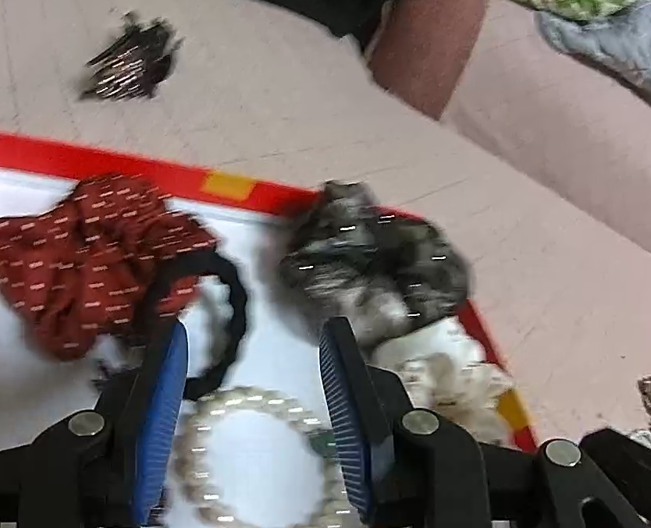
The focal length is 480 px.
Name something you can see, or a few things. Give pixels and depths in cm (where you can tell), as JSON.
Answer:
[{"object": "grey scrunchie", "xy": [370, 264], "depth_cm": 23.2}, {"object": "red scrunchie", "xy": [89, 256], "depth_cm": 16.1}, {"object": "black tie", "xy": [237, 320]}]

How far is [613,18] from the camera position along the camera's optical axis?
20.45 inches

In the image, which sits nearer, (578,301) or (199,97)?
(199,97)

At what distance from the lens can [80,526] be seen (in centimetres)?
5.3

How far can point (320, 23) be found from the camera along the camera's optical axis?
532 millimetres

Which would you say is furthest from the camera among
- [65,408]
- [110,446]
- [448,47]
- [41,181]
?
[448,47]

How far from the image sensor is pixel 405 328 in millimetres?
223

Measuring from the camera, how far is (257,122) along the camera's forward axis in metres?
0.345

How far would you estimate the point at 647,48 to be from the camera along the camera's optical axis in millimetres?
509

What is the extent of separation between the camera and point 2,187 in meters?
0.189

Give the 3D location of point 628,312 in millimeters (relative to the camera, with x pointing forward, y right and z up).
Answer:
(467, 347, -64)

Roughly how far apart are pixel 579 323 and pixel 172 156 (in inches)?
14.38

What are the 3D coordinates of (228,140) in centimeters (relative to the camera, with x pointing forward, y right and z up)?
(31.4, -6.6, 8.4)

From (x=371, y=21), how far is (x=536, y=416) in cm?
50.1

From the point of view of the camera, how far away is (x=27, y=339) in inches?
6.12

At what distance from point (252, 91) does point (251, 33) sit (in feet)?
0.340

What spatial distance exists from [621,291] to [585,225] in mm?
111

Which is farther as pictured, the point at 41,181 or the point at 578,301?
the point at 578,301
